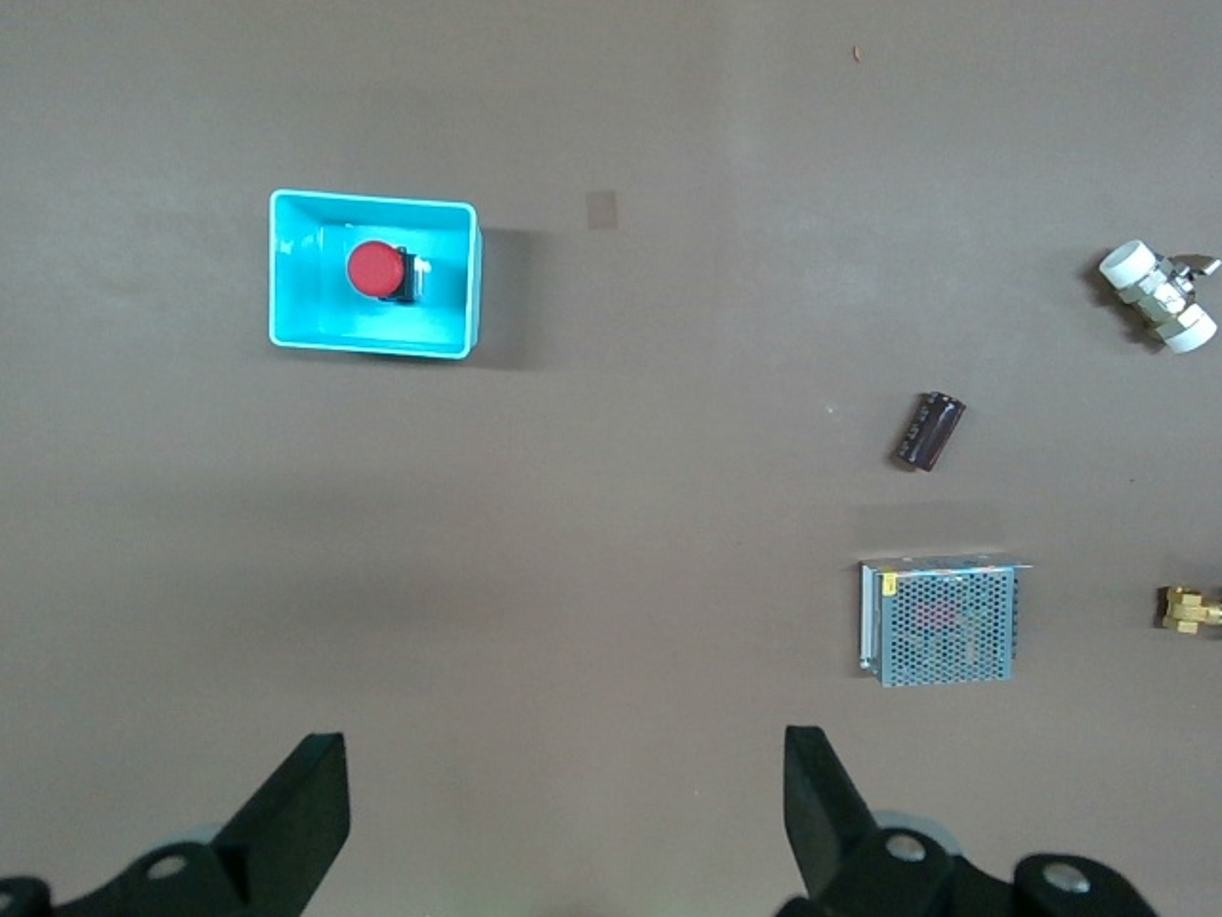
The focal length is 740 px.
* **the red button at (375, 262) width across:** 4cm
